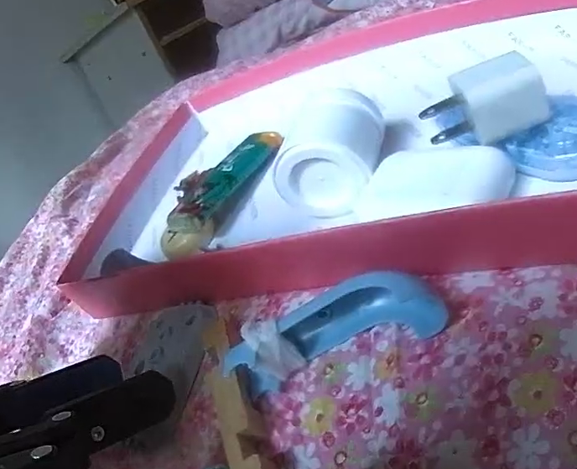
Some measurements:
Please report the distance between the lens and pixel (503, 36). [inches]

approximately 10 in

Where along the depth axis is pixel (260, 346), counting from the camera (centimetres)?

approximately 16 cm

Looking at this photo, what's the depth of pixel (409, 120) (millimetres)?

approximately 247 mm

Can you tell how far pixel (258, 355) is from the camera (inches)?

approximately 6 in

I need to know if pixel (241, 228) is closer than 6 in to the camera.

no

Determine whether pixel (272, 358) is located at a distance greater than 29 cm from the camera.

no

